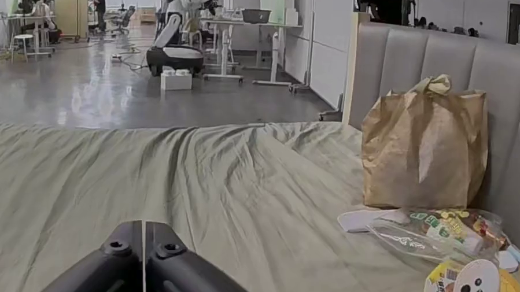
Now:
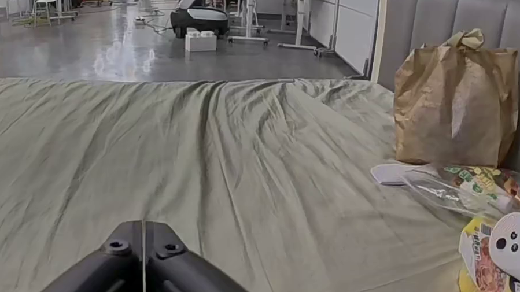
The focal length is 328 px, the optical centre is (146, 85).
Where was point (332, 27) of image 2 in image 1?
[307, 63]
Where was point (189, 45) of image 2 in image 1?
[164, 84]
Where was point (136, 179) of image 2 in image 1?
[103, 233]
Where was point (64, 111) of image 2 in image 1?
[35, 160]
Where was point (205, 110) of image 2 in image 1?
[173, 159]
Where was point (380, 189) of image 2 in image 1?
[347, 237]
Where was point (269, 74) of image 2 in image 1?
[242, 116]
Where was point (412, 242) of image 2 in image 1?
[377, 289]
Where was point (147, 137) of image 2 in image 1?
[116, 189]
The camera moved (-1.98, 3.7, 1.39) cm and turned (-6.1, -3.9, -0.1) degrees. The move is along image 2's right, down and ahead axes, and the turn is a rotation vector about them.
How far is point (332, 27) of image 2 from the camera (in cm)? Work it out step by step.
Same point in image 1: (307, 63)
Lens distortion: too large to triangulate
Depth by eye ≈ 316.0 cm
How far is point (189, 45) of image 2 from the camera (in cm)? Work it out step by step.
Same point in image 1: (164, 84)
Lens distortion: small
Corrected for the turn = (164, 84) rotated by (6.1, 3.9, 0.1) degrees = (187, 49)
Disparity in y = 49 − 45 = 4 px, too small to triangulate
Depth by eye ≈ 345.0 cm
